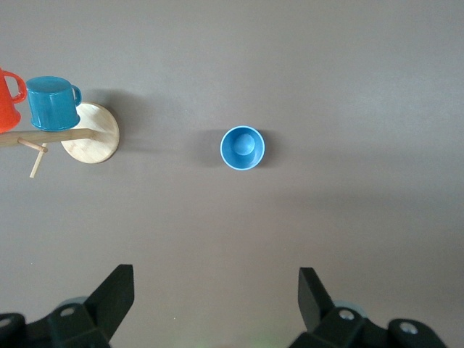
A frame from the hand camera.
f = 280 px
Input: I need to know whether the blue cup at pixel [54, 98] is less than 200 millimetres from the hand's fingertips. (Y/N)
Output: N
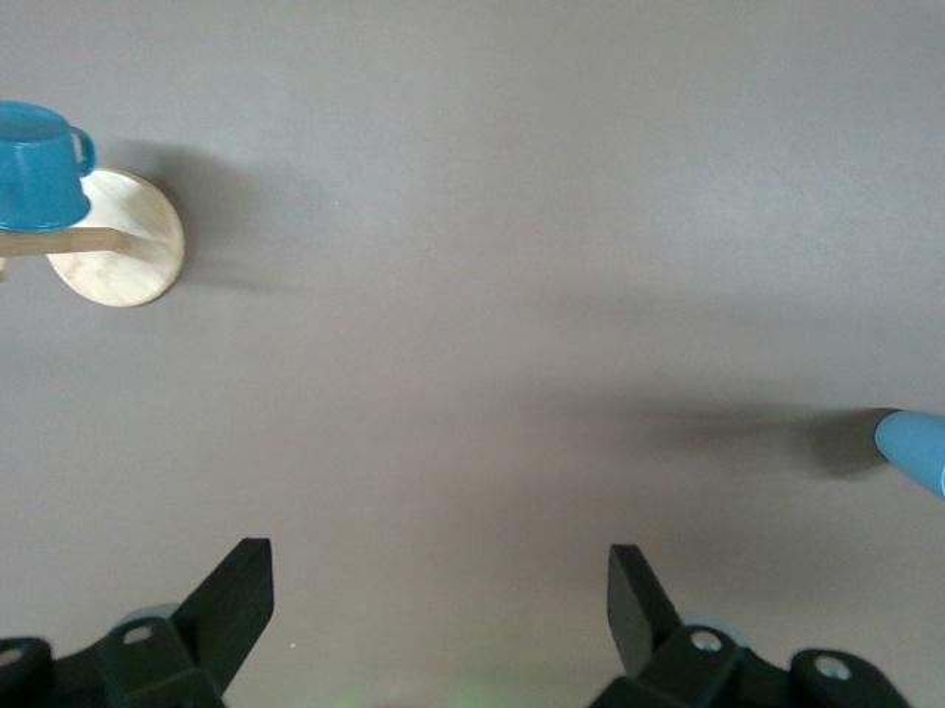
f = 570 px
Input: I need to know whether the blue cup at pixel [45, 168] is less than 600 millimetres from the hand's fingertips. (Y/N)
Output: Y
